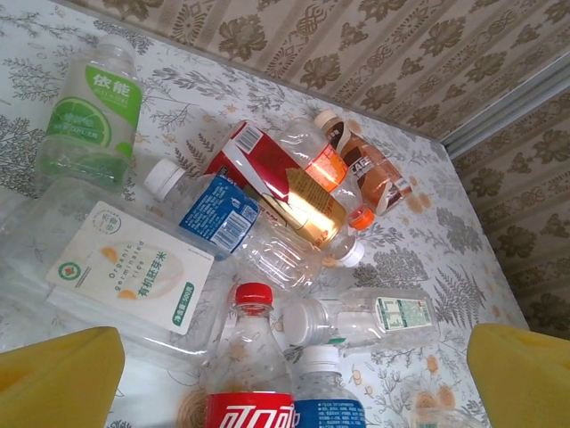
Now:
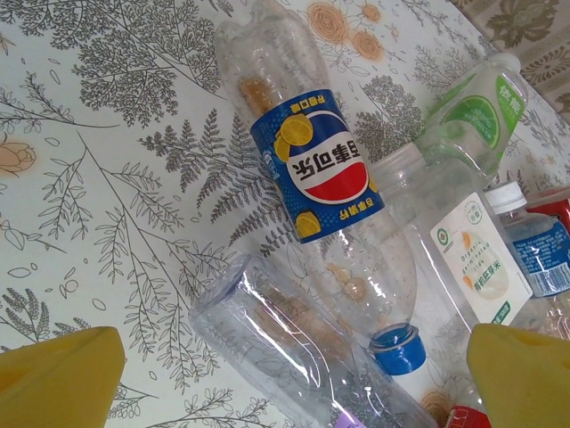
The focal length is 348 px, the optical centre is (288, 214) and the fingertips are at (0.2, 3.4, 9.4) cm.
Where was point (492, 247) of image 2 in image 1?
[147, 242]
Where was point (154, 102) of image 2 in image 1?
out of view
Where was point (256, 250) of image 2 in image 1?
out of view
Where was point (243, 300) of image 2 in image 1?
out of view
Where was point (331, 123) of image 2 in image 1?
out of view
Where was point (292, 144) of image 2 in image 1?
out of view
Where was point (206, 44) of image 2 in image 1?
out of view
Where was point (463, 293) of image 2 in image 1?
[123, 310]
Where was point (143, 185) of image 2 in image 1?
out of view
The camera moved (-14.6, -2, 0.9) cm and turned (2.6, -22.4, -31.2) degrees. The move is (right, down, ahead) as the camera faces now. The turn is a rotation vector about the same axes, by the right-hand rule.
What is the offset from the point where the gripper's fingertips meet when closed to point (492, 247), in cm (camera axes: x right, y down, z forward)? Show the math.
Match in image 1: (147, 242)
Lens distortion: small
Corrected for the turn = (147, 242) rotated by (-2.6, 22.4, 31.2) degrees = (285, 218)
Parallax in x = 285 − 492 = -207 px
Pixels from centre = 285 − 288 = -3 px
Depth = (focal length × move right − pixels from centre × move ahead) ÷ parallax = (348 × (-14.6) − (-3) × 0.9) ÷ (-207) = (-5080.8 − (-2.7)) ÷ (-207) = -5078.1 ÷ (-207) = 24.5 cm
Right of the camera = (x − centre x) × depth ÷ focal length = (492 − 288) × 24.5 ÷ 348 = 14.4 cm
Down from the camera = (y − centre y) × depth ÷ focal length = (247 − 214) × 24.5 ÷ 348 = 2.3 cm
From the fingertips = (right, down, depth) − fingertips = (14.4, 2.3, 24.5) − (0.2, 3.4, 9.4) = (14.2, -1.1, 15.1) cm
Is that point where the fingertips would close? no
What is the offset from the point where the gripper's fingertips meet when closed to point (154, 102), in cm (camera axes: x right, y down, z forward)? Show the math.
Match in image 1: out of view, so can't triangulate
Depth ≈ 21.6 cm
Right of the camera = (x − centre x) × depth ÷ focal length = (154 − 288) × 21.6 ÷ 348 = -8.3 cm
Down from the camera = (y − centre y) × depth ÷ focal length = (102 − 214) × 21.6 ÷ 348 = -7.0 cm
From the fingertips = (right, down, depth) − fingertips = (-8.3, -7.0, 21.6) − (0.2, 3.4, 9.4) = (-8.5, -10.4, 12.2) cm
Is that point where the fingertips would close? no
